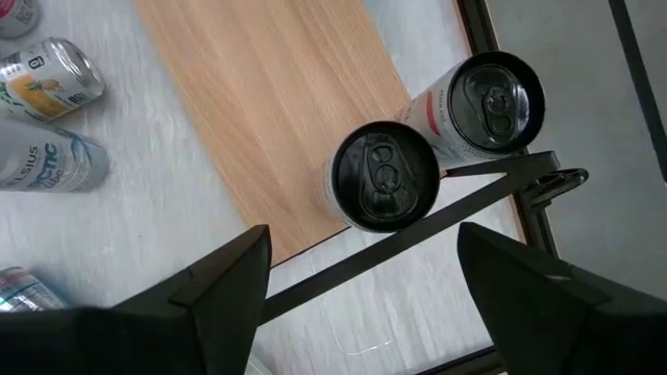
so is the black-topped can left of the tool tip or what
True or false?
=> False
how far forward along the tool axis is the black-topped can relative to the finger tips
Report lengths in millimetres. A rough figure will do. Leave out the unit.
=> 60
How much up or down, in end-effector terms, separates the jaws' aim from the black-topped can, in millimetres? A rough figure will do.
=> 4 up
